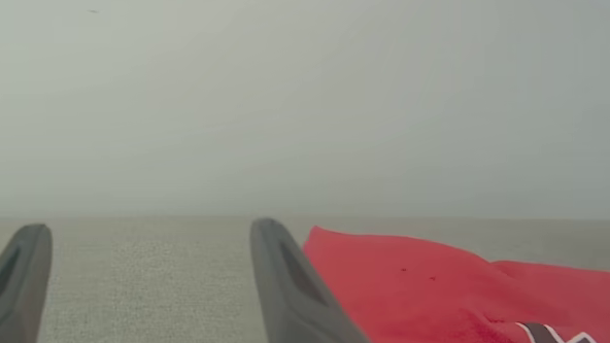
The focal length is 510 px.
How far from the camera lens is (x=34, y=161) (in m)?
0.55

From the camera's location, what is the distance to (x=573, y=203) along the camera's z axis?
0.80 m

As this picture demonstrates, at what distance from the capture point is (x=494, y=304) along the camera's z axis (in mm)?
340

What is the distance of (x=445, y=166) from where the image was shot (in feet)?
2.35

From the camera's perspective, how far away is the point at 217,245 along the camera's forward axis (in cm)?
39.8

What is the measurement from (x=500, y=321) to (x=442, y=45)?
399mm

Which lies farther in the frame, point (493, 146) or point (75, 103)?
point (493, 146)

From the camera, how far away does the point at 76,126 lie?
0.55 metres

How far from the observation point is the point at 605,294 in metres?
0.36

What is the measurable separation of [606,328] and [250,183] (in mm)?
397

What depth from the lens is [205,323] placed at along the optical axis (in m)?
0.30

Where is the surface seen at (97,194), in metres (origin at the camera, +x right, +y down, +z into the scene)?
(-0.253, 0.027, 0.586)

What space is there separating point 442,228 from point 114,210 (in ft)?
1.22

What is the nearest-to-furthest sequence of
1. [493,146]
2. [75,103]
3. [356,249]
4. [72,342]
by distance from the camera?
[72,342] < [356,249] < [75,103] < [493,146]

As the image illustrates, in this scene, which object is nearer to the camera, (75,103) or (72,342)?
(72,342)

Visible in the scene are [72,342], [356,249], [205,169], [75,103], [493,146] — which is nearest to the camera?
[72,342]

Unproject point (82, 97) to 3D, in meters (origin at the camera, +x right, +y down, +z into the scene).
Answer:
(-0.248, -0.086, 0.538)

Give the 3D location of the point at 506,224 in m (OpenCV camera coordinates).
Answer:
(0.185, 0.051, 0.533)

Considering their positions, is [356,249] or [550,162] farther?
[550,162]

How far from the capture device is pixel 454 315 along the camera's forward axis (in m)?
0.32

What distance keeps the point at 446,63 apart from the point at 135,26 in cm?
36.6

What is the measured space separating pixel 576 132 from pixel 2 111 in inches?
28.41
